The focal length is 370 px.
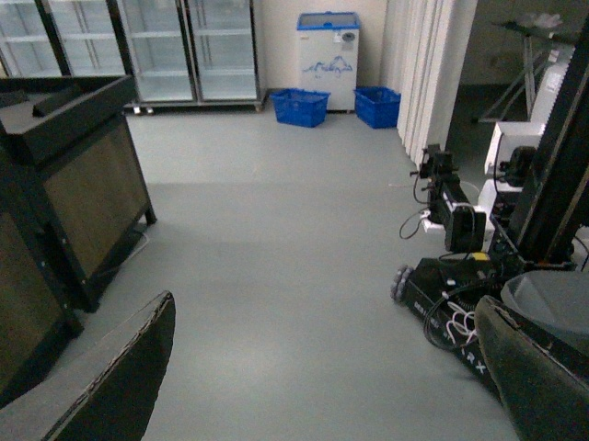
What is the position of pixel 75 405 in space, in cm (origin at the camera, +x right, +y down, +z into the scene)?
(-3.8, 3.1, 6.2)

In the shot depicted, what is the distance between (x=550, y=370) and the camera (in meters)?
0.074

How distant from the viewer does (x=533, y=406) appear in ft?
0.261

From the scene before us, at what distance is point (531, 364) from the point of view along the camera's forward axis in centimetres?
7.9

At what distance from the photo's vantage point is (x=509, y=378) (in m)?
0.087

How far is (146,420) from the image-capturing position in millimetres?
87

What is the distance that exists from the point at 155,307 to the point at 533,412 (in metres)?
0.089

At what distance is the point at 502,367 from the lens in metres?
0.089

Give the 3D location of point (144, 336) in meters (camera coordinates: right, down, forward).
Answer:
(-0.034, 0.025, 0.082)

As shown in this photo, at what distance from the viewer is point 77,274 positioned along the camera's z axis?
3.877 feet

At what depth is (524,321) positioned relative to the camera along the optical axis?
0.282 ft

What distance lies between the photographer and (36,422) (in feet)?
0.192

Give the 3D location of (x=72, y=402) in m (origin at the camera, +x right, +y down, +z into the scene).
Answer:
(-0.038, 0.031, 0.062)
